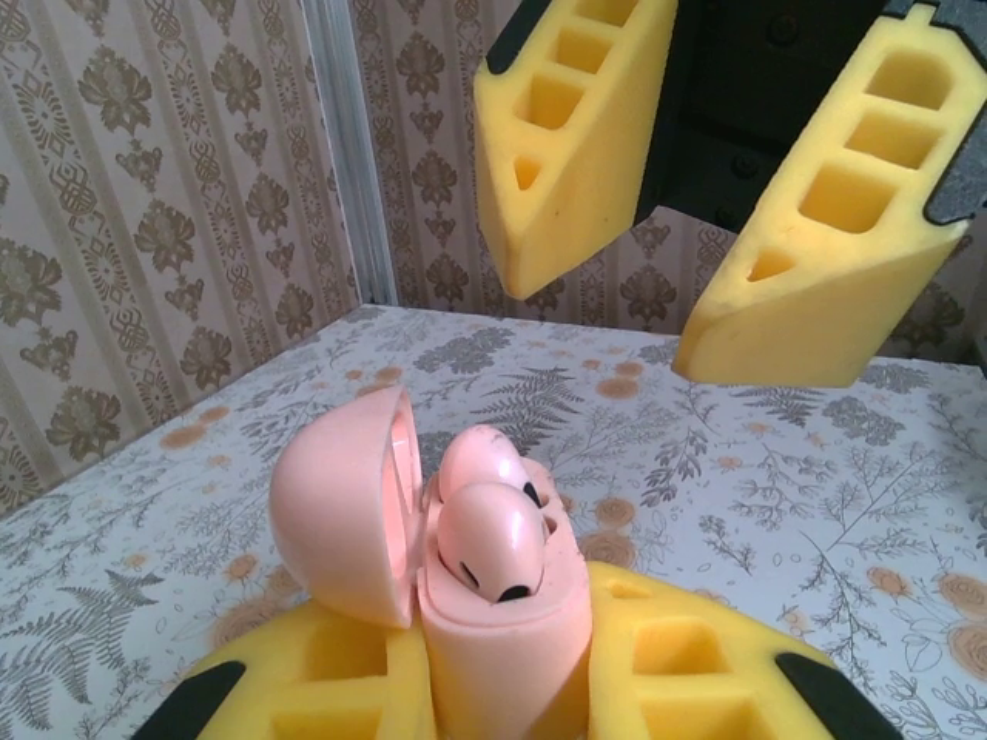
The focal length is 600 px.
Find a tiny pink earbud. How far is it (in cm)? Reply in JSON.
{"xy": [491, 528], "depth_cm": 6.7}
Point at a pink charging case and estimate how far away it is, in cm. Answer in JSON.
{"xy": [355, 509], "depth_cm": 6.2}
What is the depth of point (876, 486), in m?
0.418
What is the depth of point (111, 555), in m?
0.421
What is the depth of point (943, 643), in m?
0.307
